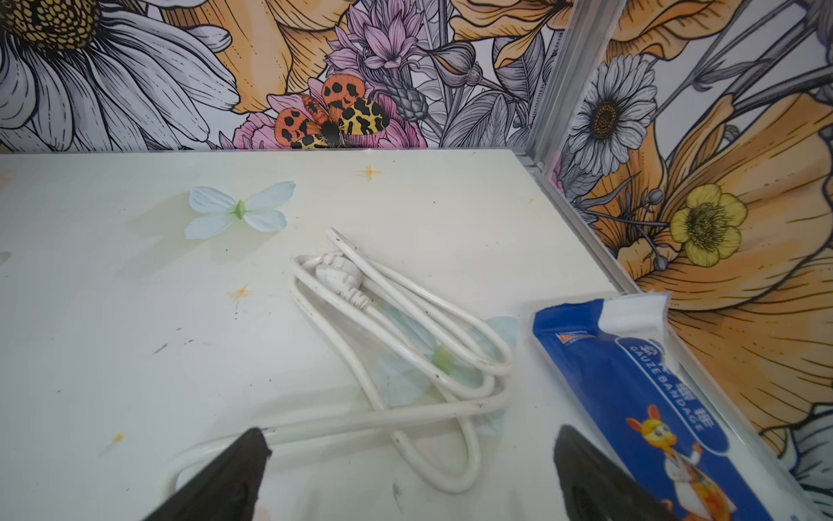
how much distance between gripper fingers and the blue gauze bandage packet
A rough figure will do.
15 cm.
